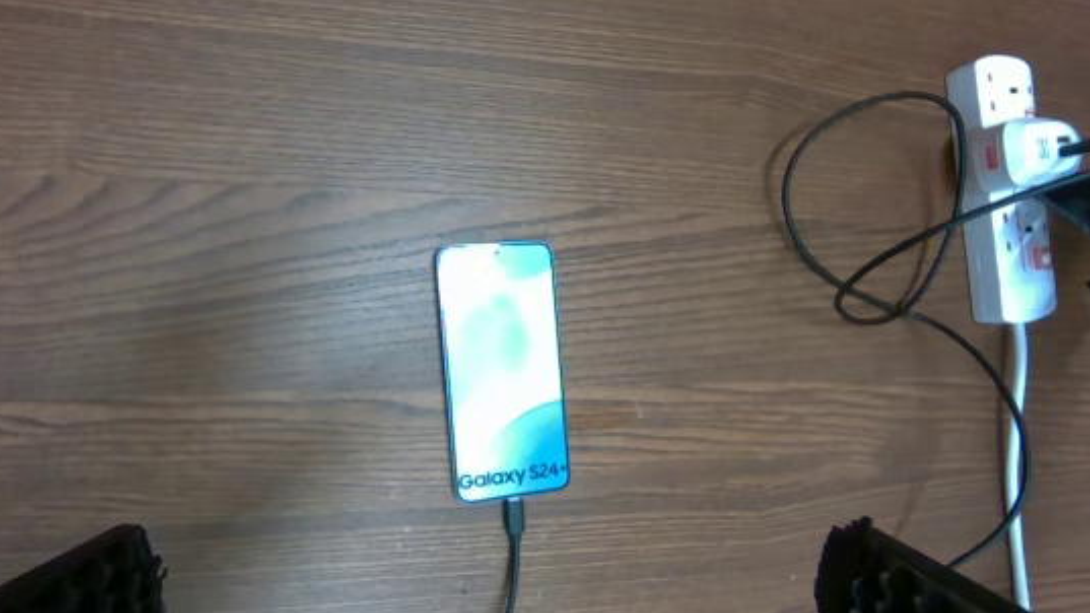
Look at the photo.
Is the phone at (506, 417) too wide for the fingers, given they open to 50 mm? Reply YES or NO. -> YES
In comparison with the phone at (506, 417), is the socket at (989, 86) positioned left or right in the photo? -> right
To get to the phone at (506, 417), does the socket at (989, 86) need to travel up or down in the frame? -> down
